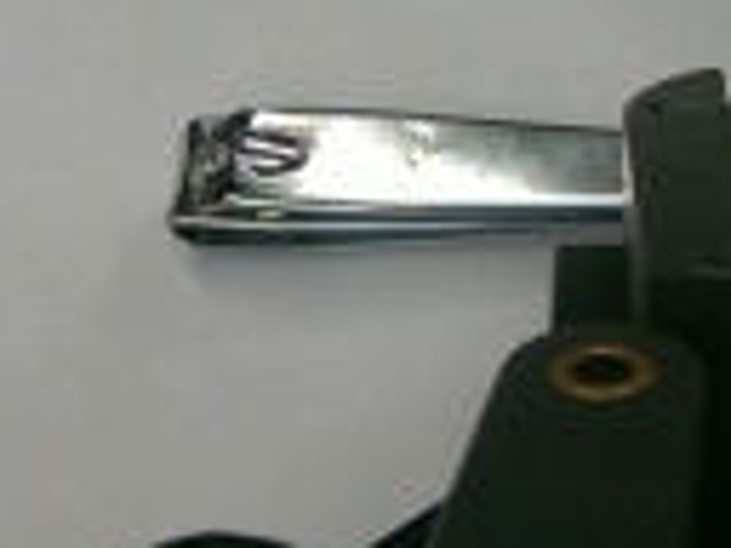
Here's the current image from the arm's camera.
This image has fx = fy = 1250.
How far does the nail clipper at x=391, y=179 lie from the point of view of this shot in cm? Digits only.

12.4

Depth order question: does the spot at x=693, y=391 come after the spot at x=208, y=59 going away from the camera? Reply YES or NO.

NO

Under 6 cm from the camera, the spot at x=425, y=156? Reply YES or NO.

NO

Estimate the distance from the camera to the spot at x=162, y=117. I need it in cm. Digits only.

14.2

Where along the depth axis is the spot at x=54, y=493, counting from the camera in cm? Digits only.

12.8

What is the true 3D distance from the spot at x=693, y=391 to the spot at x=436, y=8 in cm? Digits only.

7.9

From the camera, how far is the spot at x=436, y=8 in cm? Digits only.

13.6

